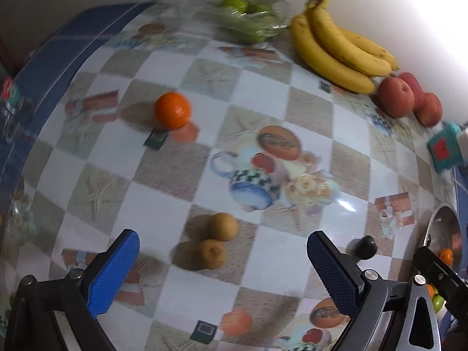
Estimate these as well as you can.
Tell me the width of the small brown fruit at <213, 254> in the real world. Reply in plain English. -> In reality, the small brown fruit at <213, 254> is 2.1cm wide.
The orange at <173, 109> or the small brown fruit at <213, 254>, farther from camera? Reply in plain English. -> In terms of distance to the camera, between the orange at <173, 109> and the small brown fruit at <213, 254> the larger belongs to the orange.
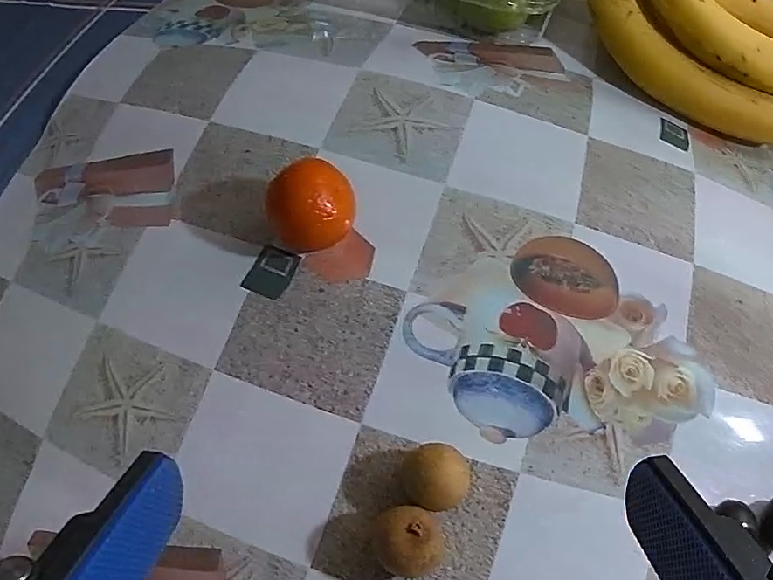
Tell me the width of the small orange at <310, 202> in the real world. Reply in plain English. -> In reality, the small orange at <310, 202> is 3.8cm wide.
